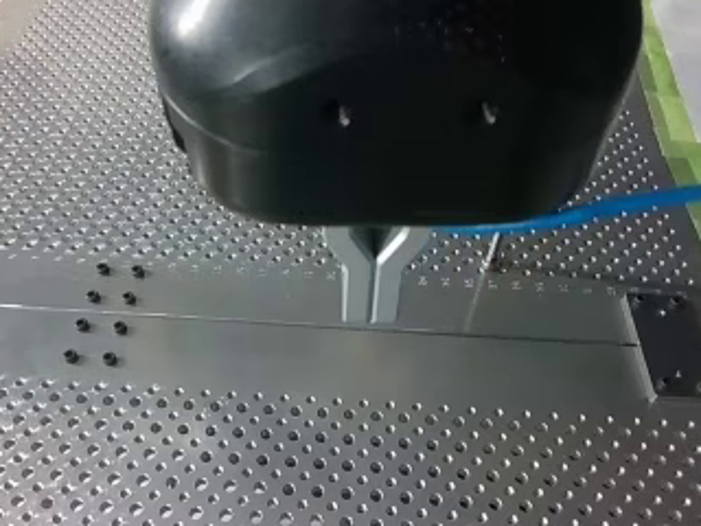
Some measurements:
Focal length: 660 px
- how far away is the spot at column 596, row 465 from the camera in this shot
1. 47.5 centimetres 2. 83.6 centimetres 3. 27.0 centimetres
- 1.
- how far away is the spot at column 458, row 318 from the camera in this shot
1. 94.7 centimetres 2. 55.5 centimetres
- 2.
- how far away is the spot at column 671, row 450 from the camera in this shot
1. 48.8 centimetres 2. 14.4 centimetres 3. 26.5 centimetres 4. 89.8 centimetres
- 1.
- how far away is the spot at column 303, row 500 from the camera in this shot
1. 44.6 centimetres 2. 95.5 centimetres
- 1.
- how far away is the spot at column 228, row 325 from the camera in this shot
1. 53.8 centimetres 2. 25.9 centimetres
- 1.
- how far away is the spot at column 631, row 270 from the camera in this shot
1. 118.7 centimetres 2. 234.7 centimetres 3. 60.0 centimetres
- 3.
